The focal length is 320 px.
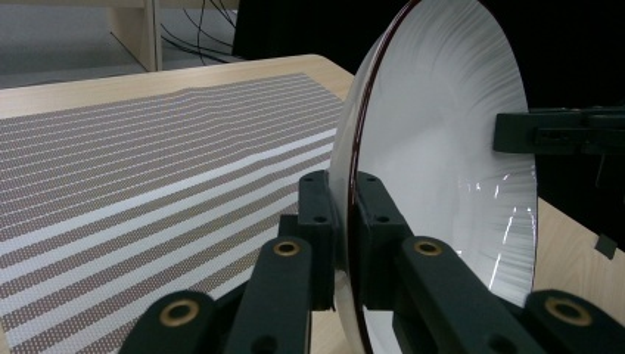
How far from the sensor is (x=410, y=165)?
15.3 cm

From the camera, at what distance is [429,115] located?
157 mm

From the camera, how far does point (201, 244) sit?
0.265m

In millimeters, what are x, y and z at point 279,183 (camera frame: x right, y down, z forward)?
(-36, 7, 343)

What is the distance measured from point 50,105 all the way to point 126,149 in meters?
0.107

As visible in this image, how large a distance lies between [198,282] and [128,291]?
0.046 m

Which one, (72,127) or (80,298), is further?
(72,127)

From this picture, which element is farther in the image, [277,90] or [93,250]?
[277,90]

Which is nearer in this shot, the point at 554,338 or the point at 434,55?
the point at 554,338

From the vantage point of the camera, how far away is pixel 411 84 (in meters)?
0.137

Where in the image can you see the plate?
[435, 170]

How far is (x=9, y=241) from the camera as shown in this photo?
227 mm

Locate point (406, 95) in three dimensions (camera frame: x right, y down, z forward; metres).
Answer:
(0.040, -0.035, 0.137)

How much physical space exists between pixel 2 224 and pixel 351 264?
0.935ft

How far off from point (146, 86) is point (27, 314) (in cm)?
29.9

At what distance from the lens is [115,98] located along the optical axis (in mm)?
379

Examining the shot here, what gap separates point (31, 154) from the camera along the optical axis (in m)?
0.287

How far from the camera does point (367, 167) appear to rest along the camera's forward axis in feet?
0.419
